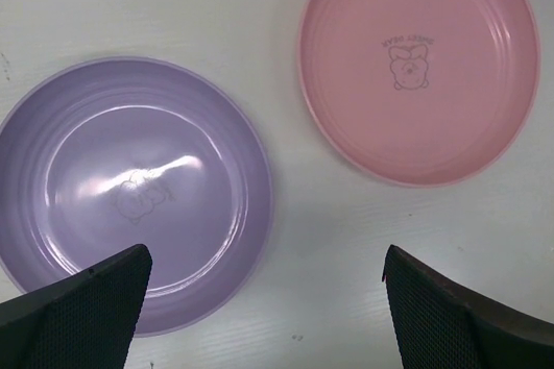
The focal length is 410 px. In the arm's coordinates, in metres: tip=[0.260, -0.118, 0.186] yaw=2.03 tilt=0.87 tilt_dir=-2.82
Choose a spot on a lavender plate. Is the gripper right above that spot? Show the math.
Lavender plate: pixel (125, 152)
Spot straight below the gripper: (239, 221)
Gap right in the picture ≈ -0.086 m
Gap up in the picture ≈ 0.052 m
Picture right, in the arm's axes = (cos(yaw), sin(yaw)) = (cos(2.03), sin(2.03)) = (-0.443, 0.896)
Picture up, in the arm's axes = (-sin(yaw), cos(yaw)) = (-0.896, -0.443)
Move = gap right * picture right + gap up * picture up = -0.086 * (-0.443, 0.896) + 0.052 * (-0.896, -0.443) = (-0.008, -0.100) m
Target = tip + move = (0.260, -0.118) + (-0.008, -0.100) = (0.252, -0.218) m
Length of the move = sqrt((-0.008)^2 + (-0.100)^2) = 0.100 m
Lined up (within 0.02 m)? 0.100 >= 0.02, so no
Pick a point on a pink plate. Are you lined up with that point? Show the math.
Pink plate: pixel (419, 46)
Spot straight below the gripper: (239, 221)
Gap right in the picture ≈ 0.146 m
Gap up in the picture ≈ 0.144 m
Picture right, in the arm's axes = (cos(yaw), sin(yaw)) = (cos(2.03), sin(2.03)) = (-0.443, 0.896)
Picture up, in the arm's axes = (-sin(yaw), cos(yaw)) = (-0.896, -0.443)
Move = gap right * picture right + gap up * picture up = 0.146 * (-0.443, 0.896) + 0.144 * (-0.896, -0.443) = (-0.194, 0.067) m
Target = tip + move = (0.260, -0.118) + (-0.194, 0.067) = (0.066, -0.051) m
Length of the move = sqrt((-0.194)^2 + 0.067^2) = 0.205 m
Lined up (within 0.02 m)? 0.205 >= 0.02, so no
